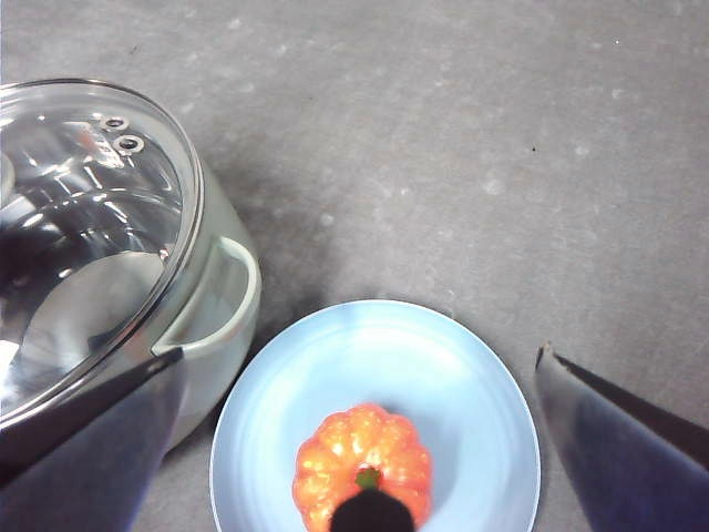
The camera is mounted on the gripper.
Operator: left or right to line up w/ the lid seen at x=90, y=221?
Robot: left
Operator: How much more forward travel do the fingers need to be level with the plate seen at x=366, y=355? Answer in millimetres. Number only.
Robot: 196
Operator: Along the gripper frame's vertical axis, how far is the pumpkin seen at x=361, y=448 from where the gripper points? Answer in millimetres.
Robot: 120 down
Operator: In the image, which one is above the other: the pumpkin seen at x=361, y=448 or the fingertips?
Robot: the fingertips
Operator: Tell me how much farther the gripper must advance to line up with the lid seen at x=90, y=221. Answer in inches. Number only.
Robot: 9.9
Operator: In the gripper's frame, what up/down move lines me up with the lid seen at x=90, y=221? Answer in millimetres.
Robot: 34 down
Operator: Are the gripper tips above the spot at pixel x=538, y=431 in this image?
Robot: yes
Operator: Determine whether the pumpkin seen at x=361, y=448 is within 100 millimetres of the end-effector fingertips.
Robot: no
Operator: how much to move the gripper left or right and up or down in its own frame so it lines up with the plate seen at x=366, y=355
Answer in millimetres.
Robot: 3 right and 118 down
